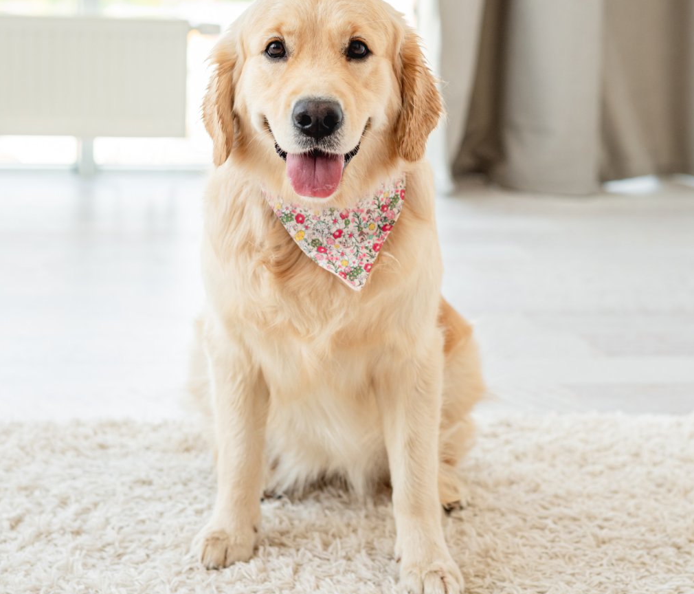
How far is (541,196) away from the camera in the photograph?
4.50 metres

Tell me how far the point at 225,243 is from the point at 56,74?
3314 millimetres

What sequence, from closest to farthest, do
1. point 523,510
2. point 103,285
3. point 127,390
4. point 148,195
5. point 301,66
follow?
point 301,66, point 523,510, point 127,390, point 103,285, point 148,195

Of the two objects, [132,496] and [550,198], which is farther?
[550,198]

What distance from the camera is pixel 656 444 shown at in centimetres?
195

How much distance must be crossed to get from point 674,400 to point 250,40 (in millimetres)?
1352

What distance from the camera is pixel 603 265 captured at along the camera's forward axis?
336 cm

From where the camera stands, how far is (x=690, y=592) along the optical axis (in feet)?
4.81

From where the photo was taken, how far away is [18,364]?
2326mm

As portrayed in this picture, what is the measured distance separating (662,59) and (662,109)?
0.85 feet

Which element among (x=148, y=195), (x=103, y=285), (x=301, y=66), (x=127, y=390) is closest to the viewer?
(x=301, y=66)

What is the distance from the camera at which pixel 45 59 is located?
14.5 feet

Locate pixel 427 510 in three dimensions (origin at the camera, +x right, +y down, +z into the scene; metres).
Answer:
(0.13, 0.35, 1.54)

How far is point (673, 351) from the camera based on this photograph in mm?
2548

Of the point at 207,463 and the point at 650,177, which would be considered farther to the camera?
the point at 650,177

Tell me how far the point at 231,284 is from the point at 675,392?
1272 millimetres

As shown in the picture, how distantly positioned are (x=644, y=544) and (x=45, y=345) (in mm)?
1584

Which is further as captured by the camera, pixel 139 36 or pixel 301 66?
pixel 139 36

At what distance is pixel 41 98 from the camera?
4.46m

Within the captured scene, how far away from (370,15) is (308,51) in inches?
4.6

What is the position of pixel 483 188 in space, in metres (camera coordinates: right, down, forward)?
(0.68, -0.54, 4.65)

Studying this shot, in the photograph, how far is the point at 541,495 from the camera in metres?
1.75

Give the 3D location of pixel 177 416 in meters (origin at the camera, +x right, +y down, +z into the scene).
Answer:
(-0.37, 0.26, 2.05)
